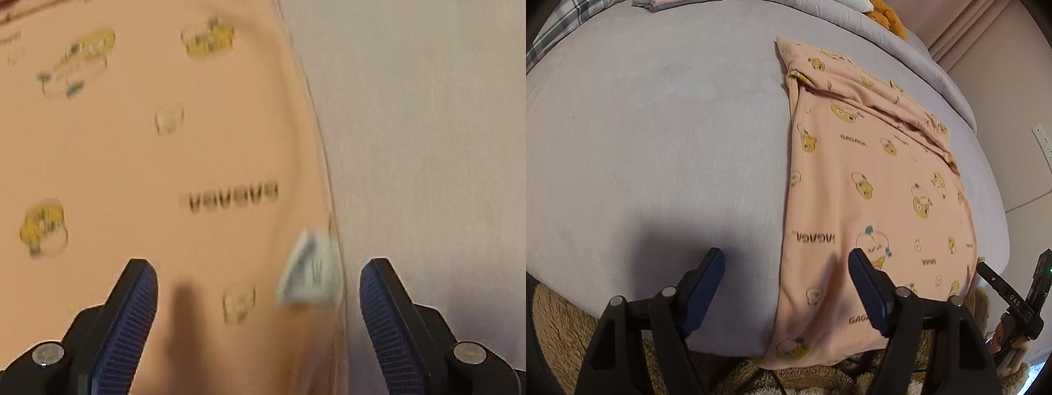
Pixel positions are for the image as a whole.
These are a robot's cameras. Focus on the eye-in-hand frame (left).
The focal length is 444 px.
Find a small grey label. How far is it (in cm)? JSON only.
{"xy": [309, 268], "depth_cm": 12.6}
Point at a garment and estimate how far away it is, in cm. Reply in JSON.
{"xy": [64, 121], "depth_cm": 19.1}
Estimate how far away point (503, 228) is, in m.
0.12
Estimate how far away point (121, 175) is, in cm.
16.4
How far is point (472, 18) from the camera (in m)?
0.17
